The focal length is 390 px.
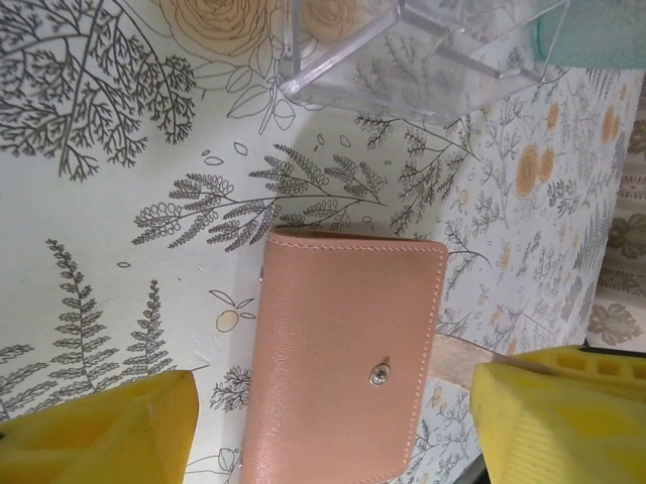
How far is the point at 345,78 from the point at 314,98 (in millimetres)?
18

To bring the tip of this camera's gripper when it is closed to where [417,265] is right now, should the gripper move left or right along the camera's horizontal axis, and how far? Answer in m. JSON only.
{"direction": "right", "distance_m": 0.033}

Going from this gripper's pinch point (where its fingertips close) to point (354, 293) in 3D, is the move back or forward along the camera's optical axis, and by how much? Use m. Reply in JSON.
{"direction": "forward", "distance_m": 0.044}

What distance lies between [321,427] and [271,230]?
0.246 ft

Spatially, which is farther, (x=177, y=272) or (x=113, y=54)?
(x=177, y=272)

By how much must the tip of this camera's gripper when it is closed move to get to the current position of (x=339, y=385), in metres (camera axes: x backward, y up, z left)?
(-0.050, -0.018, -0.003)

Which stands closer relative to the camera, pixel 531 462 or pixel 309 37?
pixel 531 462

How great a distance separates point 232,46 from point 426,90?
0.100 meters

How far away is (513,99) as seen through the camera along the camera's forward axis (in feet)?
0.828

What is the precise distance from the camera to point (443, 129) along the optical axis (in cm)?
20.4

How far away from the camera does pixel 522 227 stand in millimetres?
312

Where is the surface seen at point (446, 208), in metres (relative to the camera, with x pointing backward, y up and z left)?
(-0.223, 0.020, -0.068)

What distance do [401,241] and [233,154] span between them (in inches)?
2.60

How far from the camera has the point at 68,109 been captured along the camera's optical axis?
0.092m

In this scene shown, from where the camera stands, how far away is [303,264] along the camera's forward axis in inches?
4.98

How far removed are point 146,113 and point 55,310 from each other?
0.183ft

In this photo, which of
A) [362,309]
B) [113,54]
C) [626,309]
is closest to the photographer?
[113,54]

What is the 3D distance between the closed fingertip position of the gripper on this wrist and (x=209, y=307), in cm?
5.6

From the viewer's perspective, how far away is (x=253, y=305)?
0.466ft

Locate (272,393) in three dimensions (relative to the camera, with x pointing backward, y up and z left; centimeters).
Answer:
(-13.4, -5.2, 1.9)

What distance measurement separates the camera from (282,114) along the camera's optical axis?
13.4 centimetres

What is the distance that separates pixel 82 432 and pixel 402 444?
0.439ft

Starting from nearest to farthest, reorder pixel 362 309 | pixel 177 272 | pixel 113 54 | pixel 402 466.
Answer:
1. pixel 113 54
2. pixel 177 272
3. pixel 362 309
4. pixel 402 466

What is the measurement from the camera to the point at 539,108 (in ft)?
0.940

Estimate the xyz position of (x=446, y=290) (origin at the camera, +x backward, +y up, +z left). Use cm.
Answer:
(-24.4, -3.0, -7.5)

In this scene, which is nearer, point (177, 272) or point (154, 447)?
point (154, 447)

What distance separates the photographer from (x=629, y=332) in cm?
59.6
